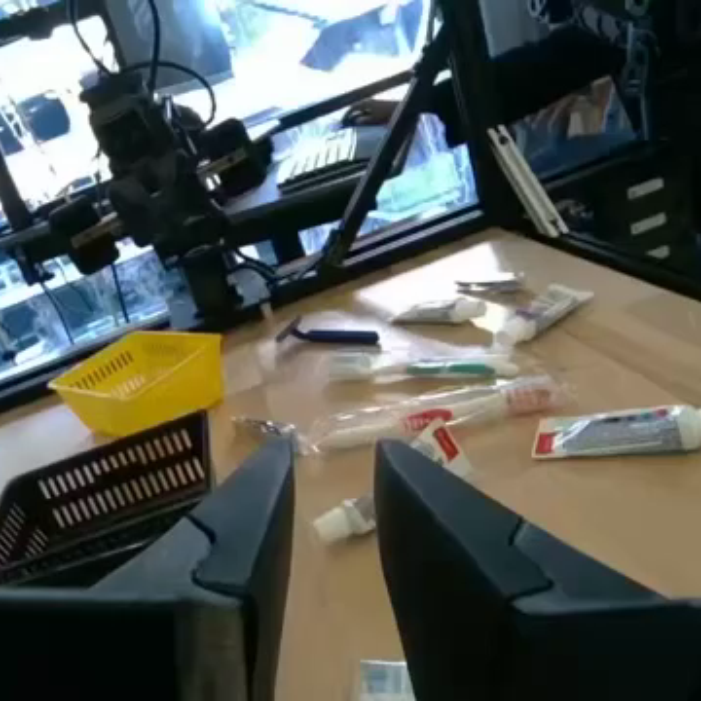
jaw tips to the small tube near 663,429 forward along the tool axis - 20.2 centimeters
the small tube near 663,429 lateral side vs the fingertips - right
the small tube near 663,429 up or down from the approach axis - down
